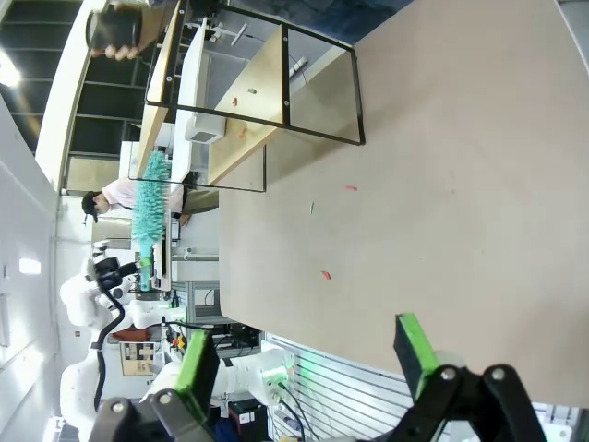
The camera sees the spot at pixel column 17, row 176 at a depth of 9.3 feet.
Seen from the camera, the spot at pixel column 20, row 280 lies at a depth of 10.0 feet.
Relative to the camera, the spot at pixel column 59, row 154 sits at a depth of 14.3 feet.
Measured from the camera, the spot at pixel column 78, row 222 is 15.6 feet away.
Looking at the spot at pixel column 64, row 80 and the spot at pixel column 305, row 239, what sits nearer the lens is the spot at pixel column 305, row 239.
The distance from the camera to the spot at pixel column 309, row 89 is 2.4 feet.
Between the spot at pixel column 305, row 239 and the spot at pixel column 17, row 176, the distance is 12.8 feet.
